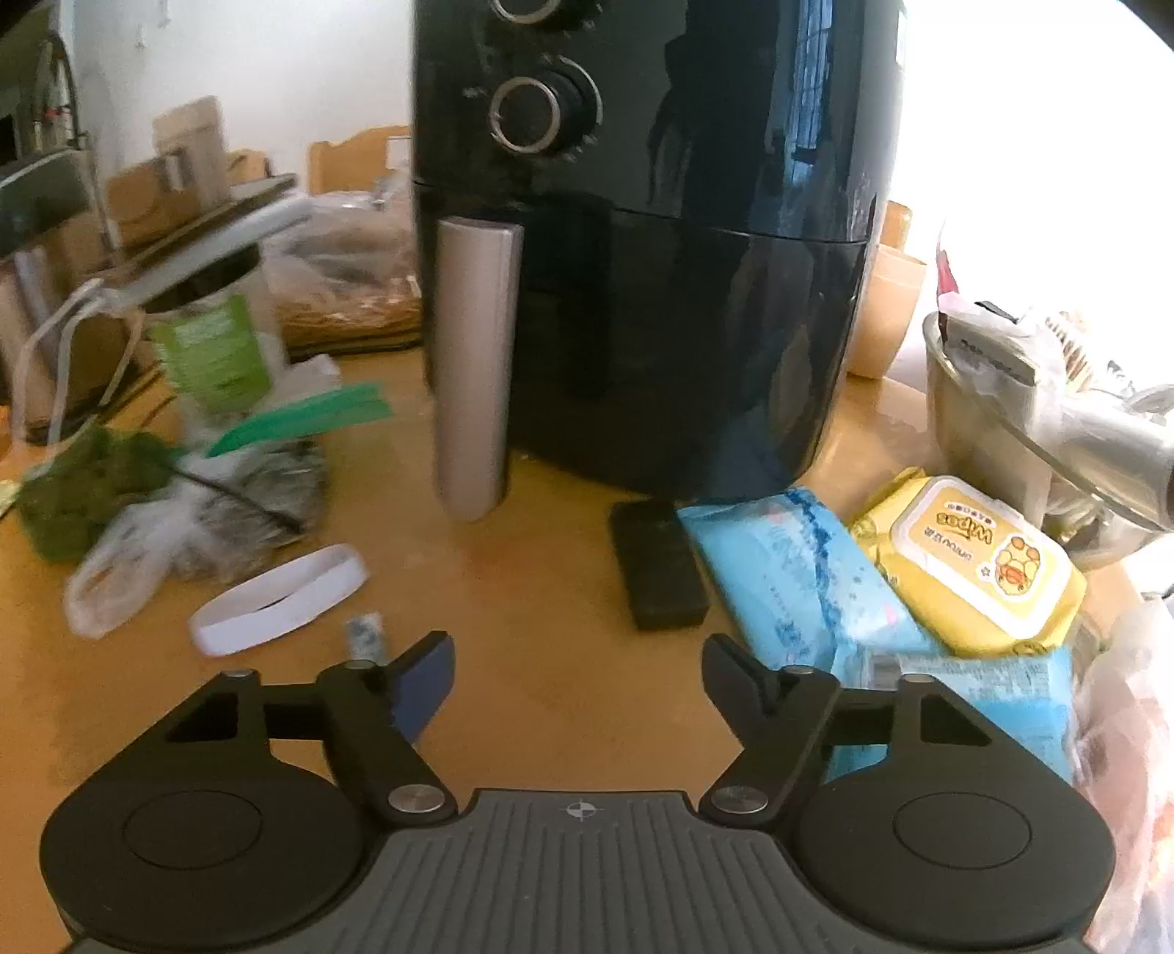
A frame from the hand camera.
<question>After rotating the photo 90 degrees counterclockwise, is the black air fryer higher or lower than the wipes pack?
A) lower
B) higher</question>
<answer>A) lower</answer>
<question>Which way, right or left in the camera view, would the black air fryer need to slide to close the horizontal gap with the wipes pack?
A) left
B) right</question>
<answer>B) right</answer>
<question>Counting pixel rows from the top of the image, which of the flat black rectangular block at (x=659, y=569) or the black air fryer has the lower row index?
A) the flat black rectangular block
B) the black air fryer</question>
<answer>B) the black air fryer</answer>
